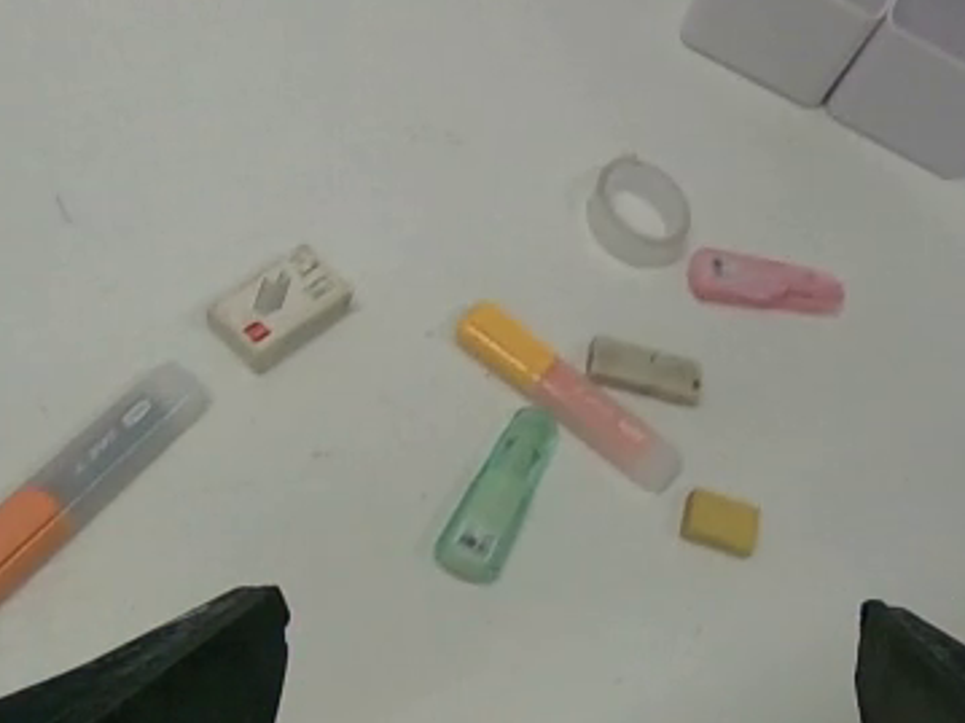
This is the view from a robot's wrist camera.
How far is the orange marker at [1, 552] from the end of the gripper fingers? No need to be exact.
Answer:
approx. 30 cm
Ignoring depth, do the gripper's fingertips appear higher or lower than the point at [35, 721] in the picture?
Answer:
higher
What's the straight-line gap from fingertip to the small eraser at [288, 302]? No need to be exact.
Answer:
approx. 34 cm
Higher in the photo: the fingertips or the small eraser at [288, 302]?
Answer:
the small eraser at [288, 302]
